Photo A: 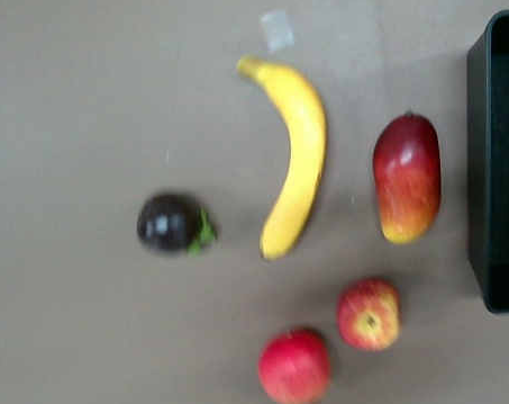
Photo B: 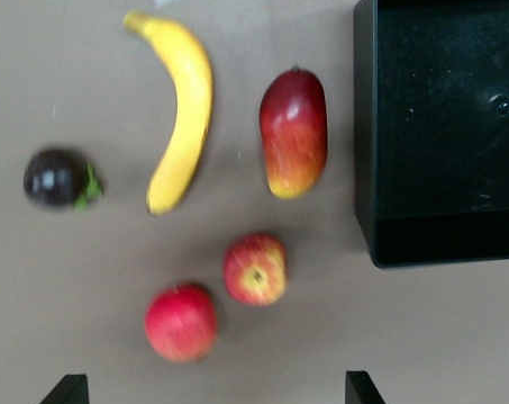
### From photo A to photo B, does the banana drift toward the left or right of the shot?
Left.

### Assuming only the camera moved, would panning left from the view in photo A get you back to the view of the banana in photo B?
No.

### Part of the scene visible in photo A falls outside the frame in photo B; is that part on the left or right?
Left.

